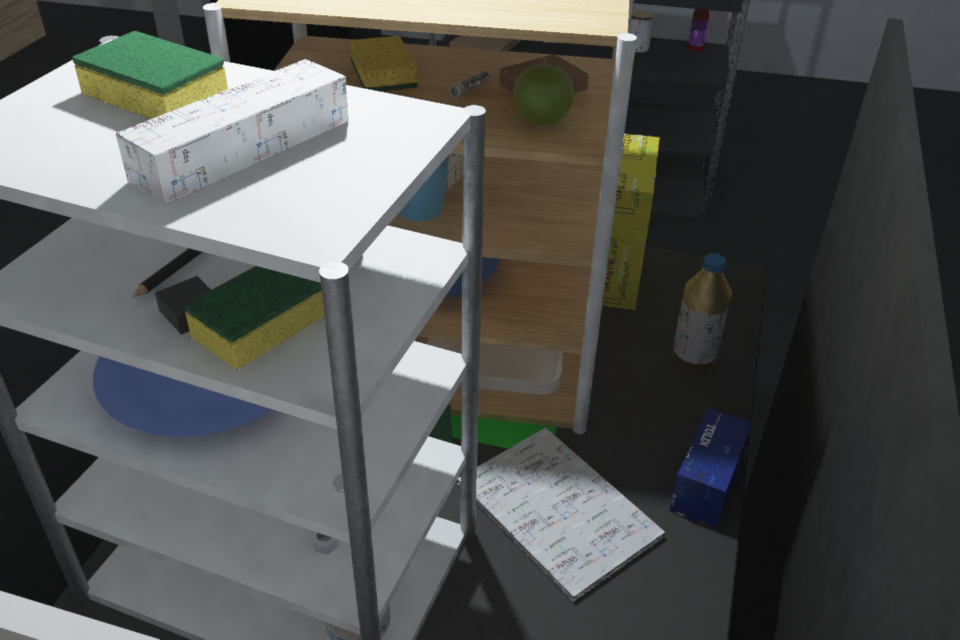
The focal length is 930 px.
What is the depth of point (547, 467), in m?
1.228
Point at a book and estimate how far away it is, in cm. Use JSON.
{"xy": [562, 513], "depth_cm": 116.8}
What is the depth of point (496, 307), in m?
1.267
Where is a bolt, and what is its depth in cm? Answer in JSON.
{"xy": [467, 84], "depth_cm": 113.9}
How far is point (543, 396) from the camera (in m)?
1.333
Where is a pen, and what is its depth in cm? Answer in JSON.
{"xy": [166, 271], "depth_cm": 82.7}
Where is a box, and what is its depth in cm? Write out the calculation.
Location: (710, 467)
Edge pixels: (690, 518), (729, 415)
Size in pixels = √((729 - 690)² + (518 - 415)²) = 110 px
Actual size ≈ 14.7 cm
Distance = focal length · actual size / size in pixels = 930 · 14.7 / 110 = 124.3 cm
